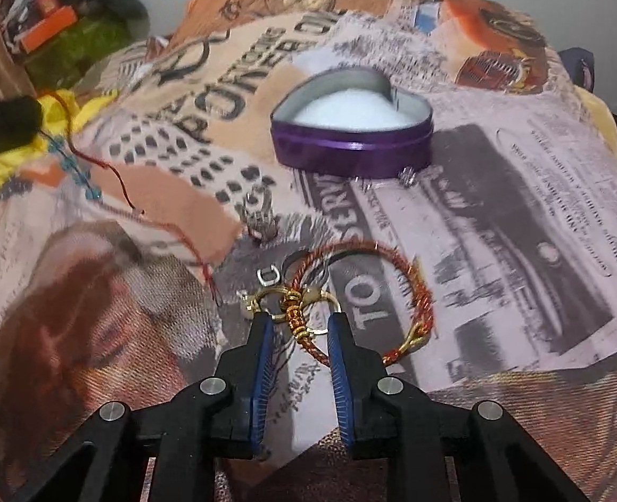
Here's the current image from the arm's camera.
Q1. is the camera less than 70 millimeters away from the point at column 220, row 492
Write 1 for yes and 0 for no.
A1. 0

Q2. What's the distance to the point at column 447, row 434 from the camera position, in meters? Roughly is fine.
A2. 0.06 meters.

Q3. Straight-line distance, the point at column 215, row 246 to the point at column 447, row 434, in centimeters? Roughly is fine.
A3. 13 centimeters.

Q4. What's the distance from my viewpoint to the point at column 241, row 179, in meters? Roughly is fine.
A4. 0.20 meters.

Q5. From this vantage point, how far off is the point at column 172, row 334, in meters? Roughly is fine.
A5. 0.12 meters.

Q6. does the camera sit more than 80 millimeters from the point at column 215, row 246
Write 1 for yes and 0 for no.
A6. 1

